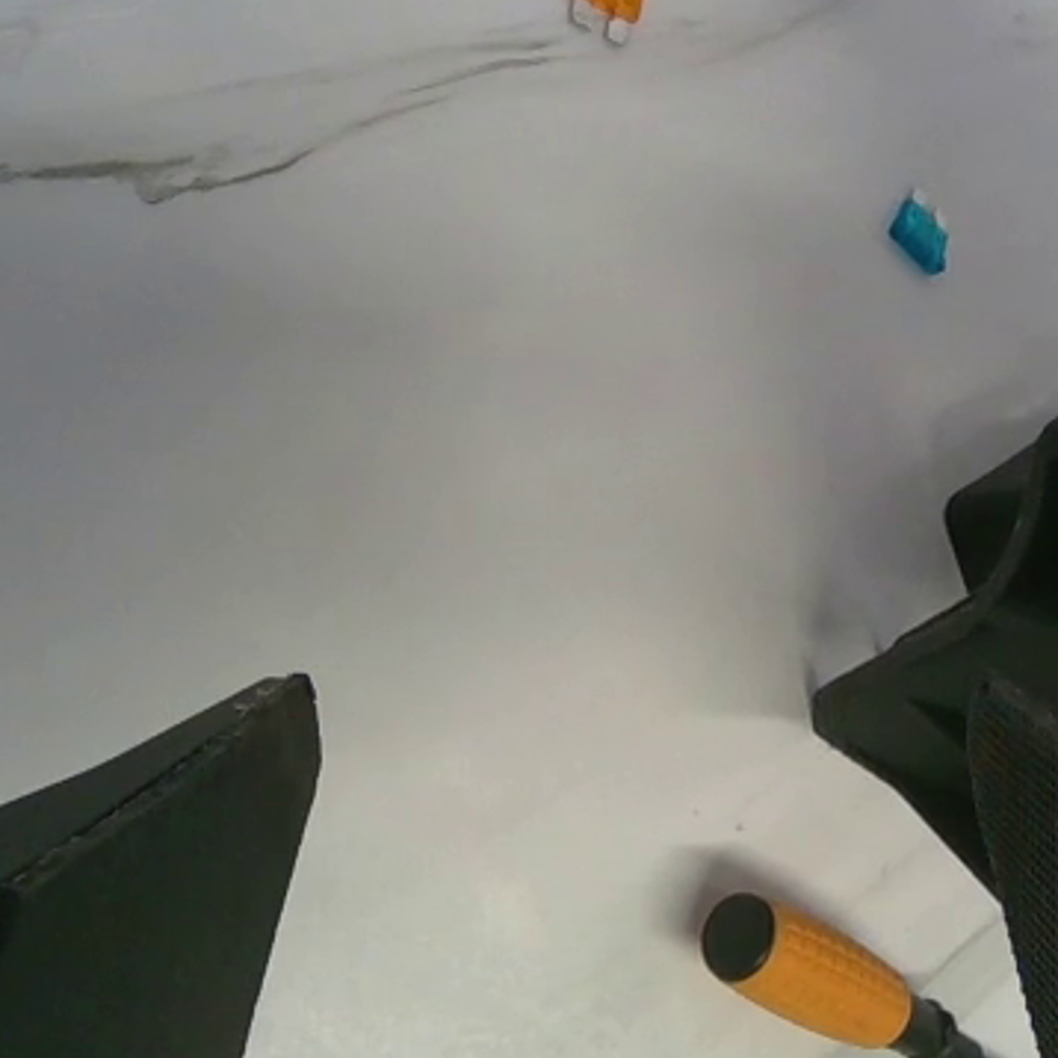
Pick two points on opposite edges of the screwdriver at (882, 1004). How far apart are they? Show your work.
Physical size ≈ 1.9 cm
Edge pixels: (856, 1048), (900, 975)
Size in pixels = √((900 - 856)² + (1048 - 975)²) = 85 px
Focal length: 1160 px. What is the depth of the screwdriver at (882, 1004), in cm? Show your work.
Distance = focal length × physical size / size in pixels = 1160 × 1.9 / 85 = 25.9 cm
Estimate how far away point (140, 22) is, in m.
0.194
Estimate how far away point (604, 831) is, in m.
0.239
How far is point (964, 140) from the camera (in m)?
0.324
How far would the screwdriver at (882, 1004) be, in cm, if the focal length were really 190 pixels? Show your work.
Distance = focal length × physical size / size in pixels = 190 × 1.9 / 85 = 4.2 cm
